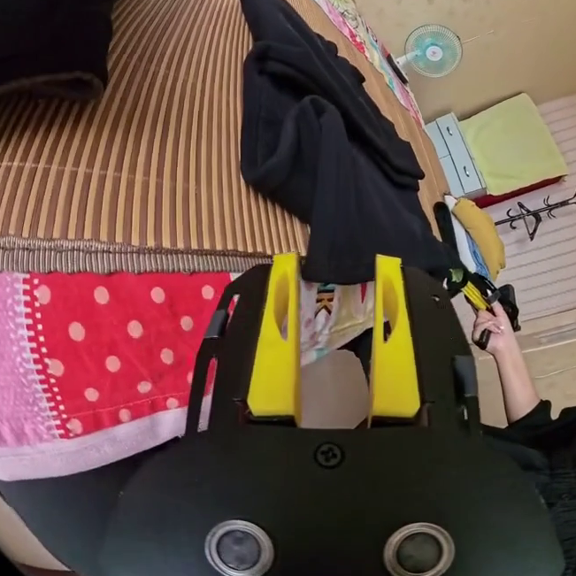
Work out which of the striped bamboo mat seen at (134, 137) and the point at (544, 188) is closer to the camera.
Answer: The striped bamboo mat seen at (134, 137) is nearer.
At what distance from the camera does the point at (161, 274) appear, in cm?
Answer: The camera is 12.4 cm from the point at (161, 274).
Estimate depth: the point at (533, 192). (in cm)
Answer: That's 153.4 cm.
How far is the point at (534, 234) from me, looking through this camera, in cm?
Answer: 153.6 cm, roughly.
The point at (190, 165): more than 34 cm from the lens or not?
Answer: nope
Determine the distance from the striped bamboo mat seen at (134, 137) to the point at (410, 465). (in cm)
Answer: Best guess: 18.8 cm.
